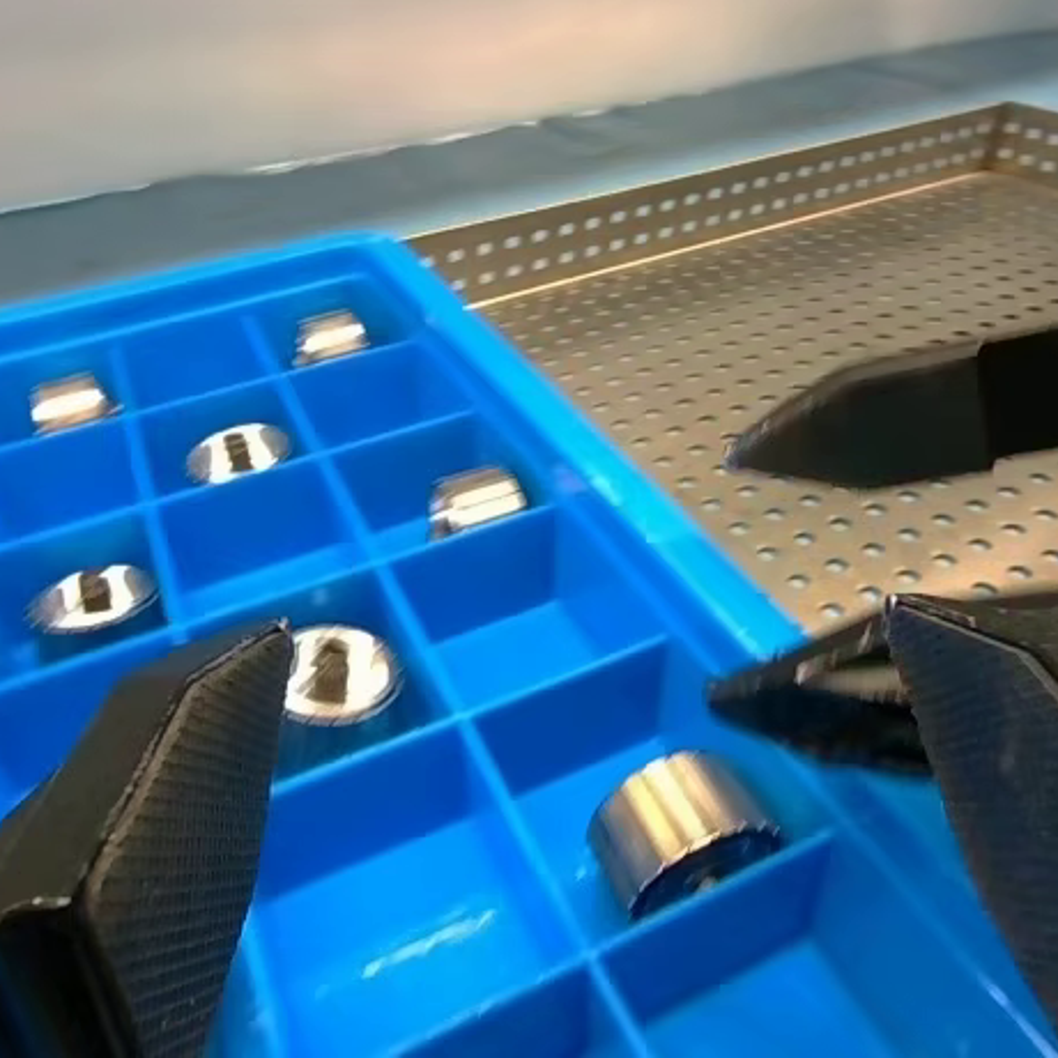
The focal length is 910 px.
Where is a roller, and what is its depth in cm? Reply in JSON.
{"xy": [679, 831], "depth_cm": 16.9}
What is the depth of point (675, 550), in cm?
20.2
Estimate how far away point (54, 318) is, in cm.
31.5
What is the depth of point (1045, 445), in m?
0.174
